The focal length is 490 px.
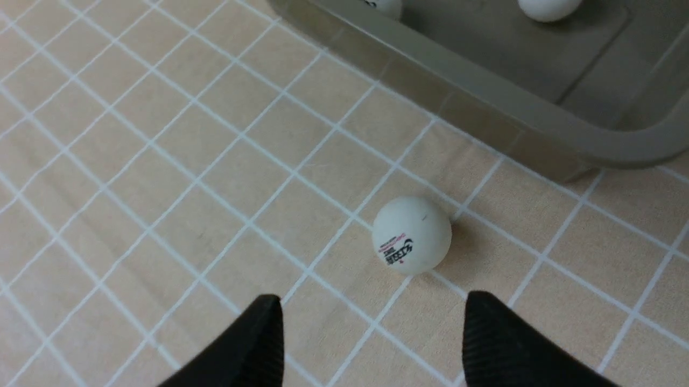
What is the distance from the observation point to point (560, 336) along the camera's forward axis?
0.784 feet

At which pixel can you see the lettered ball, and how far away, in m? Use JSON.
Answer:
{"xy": [412, 235], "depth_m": 0.234}

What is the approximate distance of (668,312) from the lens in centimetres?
23.7

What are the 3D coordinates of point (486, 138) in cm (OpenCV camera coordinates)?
(7.6, -3.7, 28.0)

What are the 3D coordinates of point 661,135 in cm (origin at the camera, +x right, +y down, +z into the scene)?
(11.3, -2.5, 18.1)

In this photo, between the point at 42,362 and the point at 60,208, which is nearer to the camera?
the point at 42,362

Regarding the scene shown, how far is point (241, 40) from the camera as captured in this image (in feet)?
1.183

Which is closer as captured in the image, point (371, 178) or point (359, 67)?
point (371, 178)

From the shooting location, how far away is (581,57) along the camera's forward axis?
0.990ft

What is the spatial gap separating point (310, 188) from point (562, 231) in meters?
0.144

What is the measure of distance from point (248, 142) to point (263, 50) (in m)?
0.078

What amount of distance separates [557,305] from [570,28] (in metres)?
0.180

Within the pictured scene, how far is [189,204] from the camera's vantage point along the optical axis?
0.305 m

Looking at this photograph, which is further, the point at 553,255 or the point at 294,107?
the point at 294,107

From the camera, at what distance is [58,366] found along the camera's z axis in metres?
0.271

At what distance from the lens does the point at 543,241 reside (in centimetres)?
26.1

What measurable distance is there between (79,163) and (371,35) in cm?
22.6

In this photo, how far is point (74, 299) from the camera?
11.33 inches
